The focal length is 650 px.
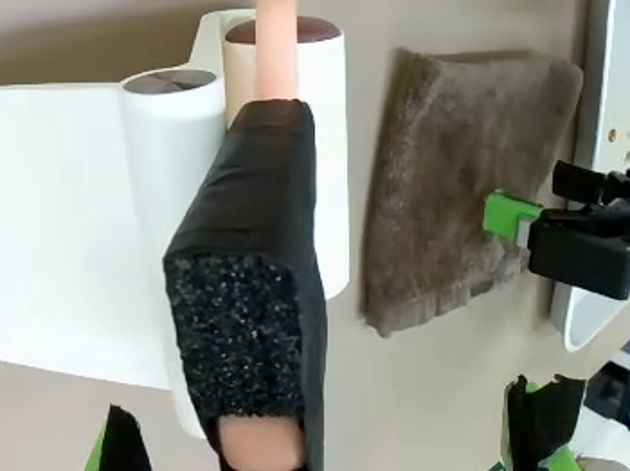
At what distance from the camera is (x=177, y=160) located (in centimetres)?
14.7

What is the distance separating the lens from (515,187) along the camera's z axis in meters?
0.413

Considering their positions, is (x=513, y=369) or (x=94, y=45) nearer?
(x=94, y=45)

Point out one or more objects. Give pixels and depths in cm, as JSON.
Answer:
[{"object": "roller handle", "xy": [260, 252], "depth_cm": 9.5}]

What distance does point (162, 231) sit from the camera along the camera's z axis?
15.7 centimetres

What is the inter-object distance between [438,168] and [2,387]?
24.8 cm

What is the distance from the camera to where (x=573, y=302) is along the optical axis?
1.728 feet

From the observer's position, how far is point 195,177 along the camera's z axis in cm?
15.0

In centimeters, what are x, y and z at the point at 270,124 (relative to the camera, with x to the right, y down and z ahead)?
(-1.0, -2.6, 14.9)

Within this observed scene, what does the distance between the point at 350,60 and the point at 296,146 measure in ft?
0.563

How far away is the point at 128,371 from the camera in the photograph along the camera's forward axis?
0.672 ft

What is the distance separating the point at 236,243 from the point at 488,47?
314 mm

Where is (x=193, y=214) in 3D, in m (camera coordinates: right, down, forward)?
(-0.020, -0.003, 0.107)

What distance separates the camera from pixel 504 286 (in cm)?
47.9

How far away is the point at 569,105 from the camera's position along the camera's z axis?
0.412m

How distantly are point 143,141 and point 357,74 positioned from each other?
179mm

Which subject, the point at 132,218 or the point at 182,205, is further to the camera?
the point at 132,218

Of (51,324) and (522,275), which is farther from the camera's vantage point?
(522,275)
